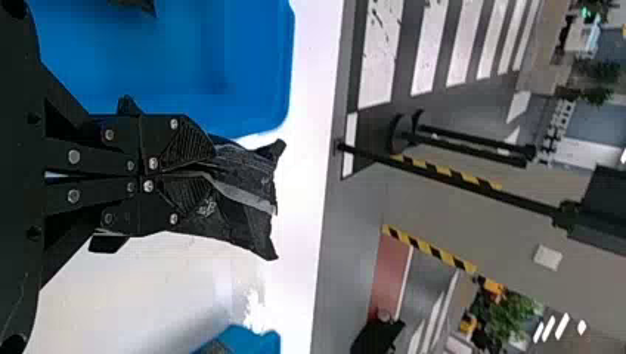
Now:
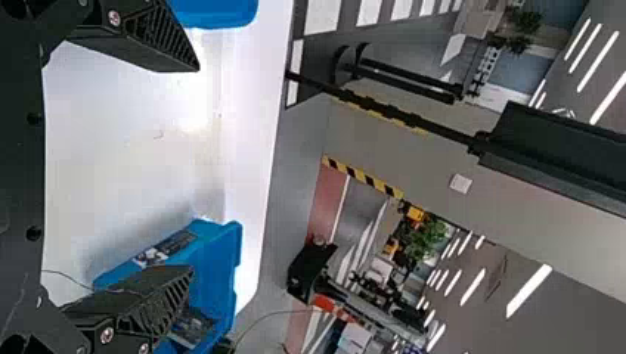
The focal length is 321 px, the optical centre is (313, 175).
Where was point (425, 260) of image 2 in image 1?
[513, 342]
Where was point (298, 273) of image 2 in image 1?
[362, 352]
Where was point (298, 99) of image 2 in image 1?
[354, 170]
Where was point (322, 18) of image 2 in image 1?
[375, 91]
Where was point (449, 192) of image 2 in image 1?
[534, 267]
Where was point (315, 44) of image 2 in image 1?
[369, 116]
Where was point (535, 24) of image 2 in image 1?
[613, 73]
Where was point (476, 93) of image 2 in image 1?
[551, 149]
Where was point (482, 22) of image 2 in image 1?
[548, 78]
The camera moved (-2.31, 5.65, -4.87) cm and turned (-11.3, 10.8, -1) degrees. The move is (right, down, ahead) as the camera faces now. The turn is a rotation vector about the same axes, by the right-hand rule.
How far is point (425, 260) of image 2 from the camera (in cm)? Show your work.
In image 1: (513, 342)
Lens distortion: small
Corrected for the turn = (513, 342) rotated by (11.3, -10.8, 1) degrees = (424, 260)
Shift in x = 424 - 425 = -1 px, too small to triangulate
Depth ≈ 1081.8 cm
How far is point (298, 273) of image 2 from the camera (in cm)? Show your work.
In image 1: (362, 352)
Lens distortion: small
Corrected for the turn = (362, 352) rotated by (11.3, -10.8, 1) degrees = (297, 276)
Shift in y = 276 - 273 = 3 px, too small to triangulate
Depth ≈ 349.6 cm
